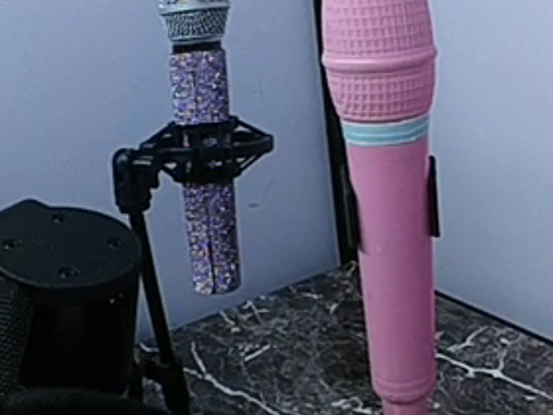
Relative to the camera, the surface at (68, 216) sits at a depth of 24.9 cm.
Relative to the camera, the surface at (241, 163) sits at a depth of 49.0 cm.
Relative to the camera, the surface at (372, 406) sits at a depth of 64.7 cm.
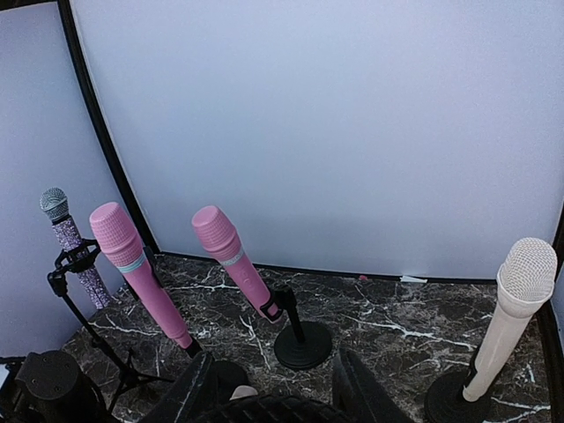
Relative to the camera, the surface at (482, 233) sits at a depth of 52.5 cm.
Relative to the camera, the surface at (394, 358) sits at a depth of 46.9 cm.
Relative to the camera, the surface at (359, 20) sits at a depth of 42.9 cm.
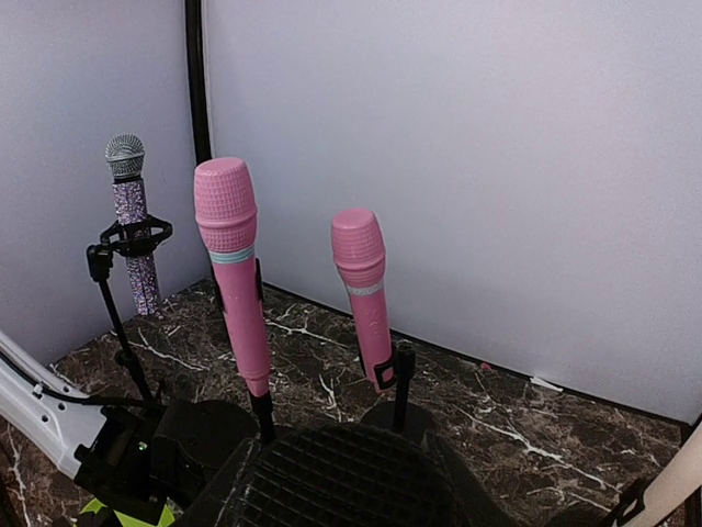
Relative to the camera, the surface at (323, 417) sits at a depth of 53.7 cm.
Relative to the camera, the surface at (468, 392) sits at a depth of 57.3 cm.
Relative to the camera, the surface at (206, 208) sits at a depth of 23.7 cm.
